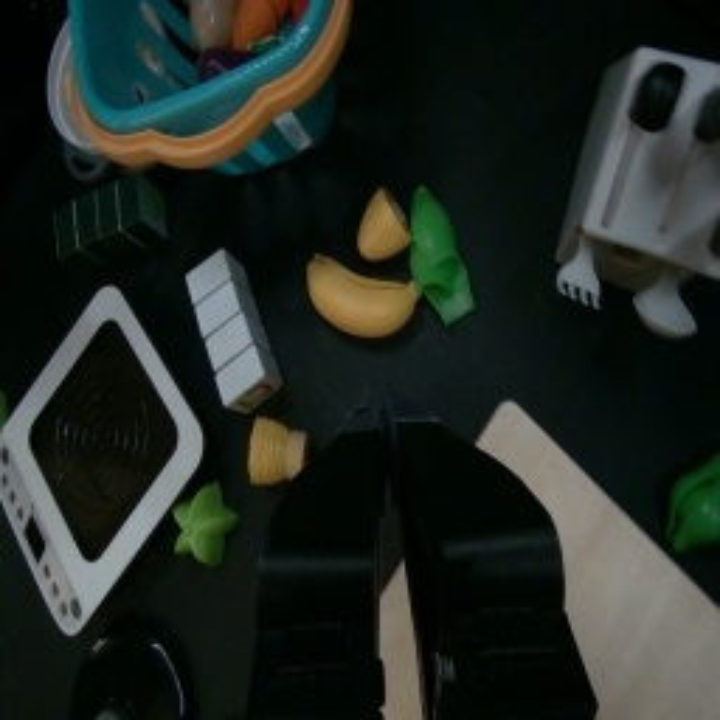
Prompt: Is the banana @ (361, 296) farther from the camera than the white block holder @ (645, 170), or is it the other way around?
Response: I think the banana.

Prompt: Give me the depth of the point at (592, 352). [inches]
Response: Close to 11.9 in.

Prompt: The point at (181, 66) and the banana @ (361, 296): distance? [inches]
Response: Looks like 9.8 in.

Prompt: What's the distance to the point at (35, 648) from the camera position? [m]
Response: The camera is 0.373 m from the point at (35, 648).

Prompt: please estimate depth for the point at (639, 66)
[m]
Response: Looks like 0.239 m.

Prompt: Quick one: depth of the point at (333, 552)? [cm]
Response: 7.2 cm.

